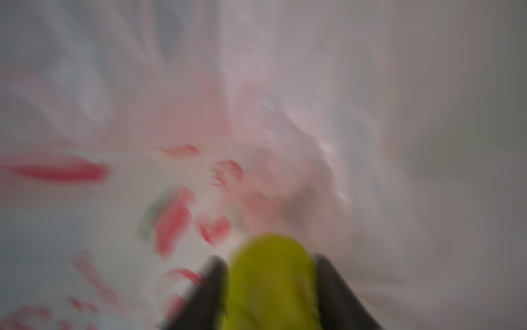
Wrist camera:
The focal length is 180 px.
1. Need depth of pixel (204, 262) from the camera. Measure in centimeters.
about 18.7 cm
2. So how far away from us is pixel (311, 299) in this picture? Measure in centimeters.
about 8.4 cm
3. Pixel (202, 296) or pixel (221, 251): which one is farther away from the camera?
pixel (221, 251)
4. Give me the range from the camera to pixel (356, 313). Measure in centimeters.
about 6.1 cm
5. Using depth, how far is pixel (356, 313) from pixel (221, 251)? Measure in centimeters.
about 14.7 cm
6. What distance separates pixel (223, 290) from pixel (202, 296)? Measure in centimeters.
about 2.4 cm
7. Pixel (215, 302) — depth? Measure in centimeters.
about 7.9 cm
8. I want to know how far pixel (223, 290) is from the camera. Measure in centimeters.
about 8.9 cm
